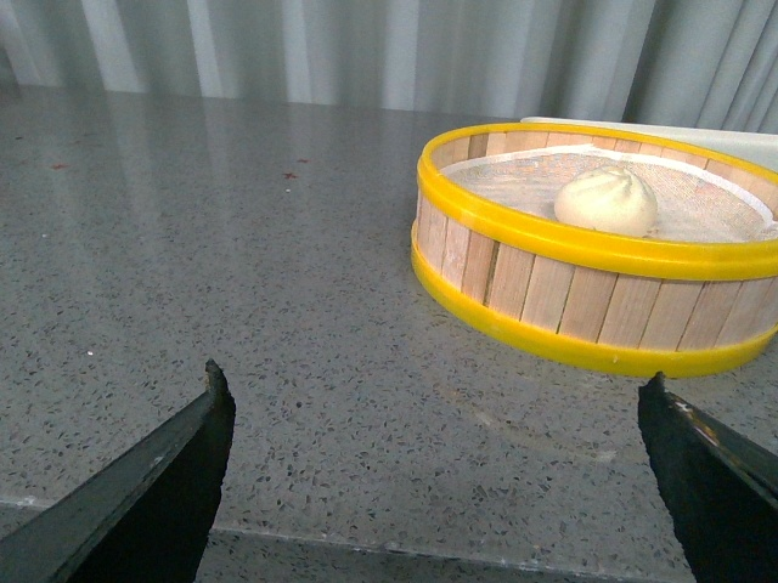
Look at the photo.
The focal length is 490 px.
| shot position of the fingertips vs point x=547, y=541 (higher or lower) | higher |
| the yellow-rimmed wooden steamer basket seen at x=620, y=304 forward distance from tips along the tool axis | 10 centimeters |
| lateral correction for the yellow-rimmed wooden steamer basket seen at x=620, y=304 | right |
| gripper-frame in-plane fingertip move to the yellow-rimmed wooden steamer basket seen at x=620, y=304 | 9 centimeters right, 4 centimeters down |
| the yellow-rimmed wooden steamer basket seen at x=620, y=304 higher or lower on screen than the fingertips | higher |
